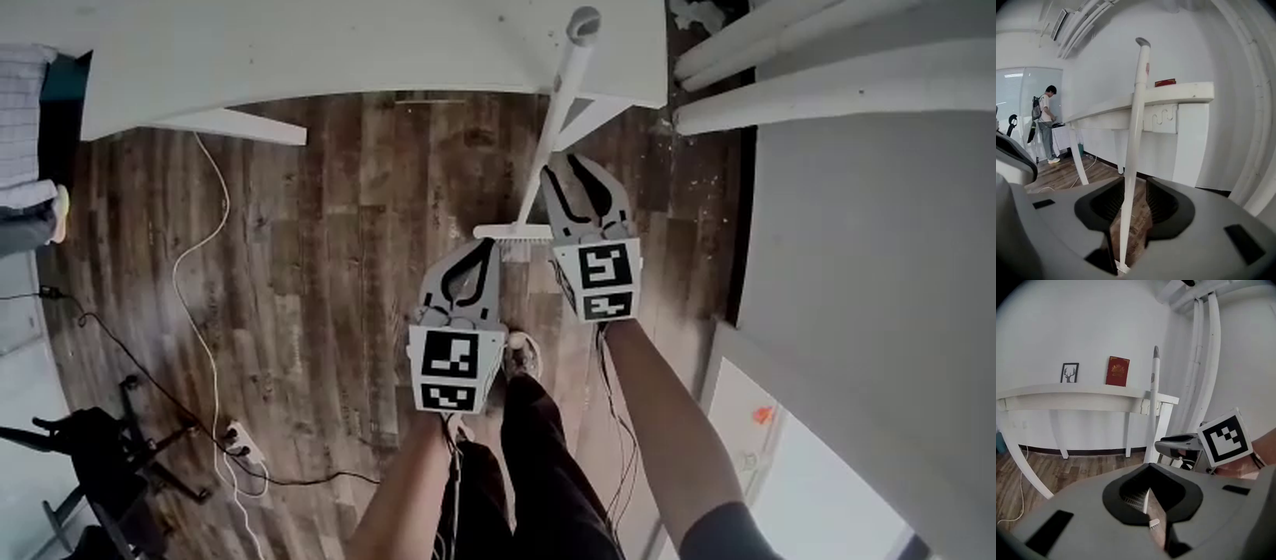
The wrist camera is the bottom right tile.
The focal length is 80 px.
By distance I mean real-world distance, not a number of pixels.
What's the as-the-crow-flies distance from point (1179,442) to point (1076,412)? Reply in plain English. distance from point (1179,442) to point (1076,412) is roughly 837 millimeters
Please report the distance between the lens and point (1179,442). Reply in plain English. The camera sees point (1179,442) at a depth of 156 millimeters.
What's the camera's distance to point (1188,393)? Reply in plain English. Point (1188,393) lies at roughly 551 millimeters from the camera.
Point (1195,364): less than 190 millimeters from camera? No
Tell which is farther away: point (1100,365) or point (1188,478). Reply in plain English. Ranking point (1100,365) and point (1188,478) by depth, the farther comes out as point (1100,365).
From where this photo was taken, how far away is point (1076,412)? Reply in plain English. The estimated depth of point (1076,412) from the camera is 685 millimeters.
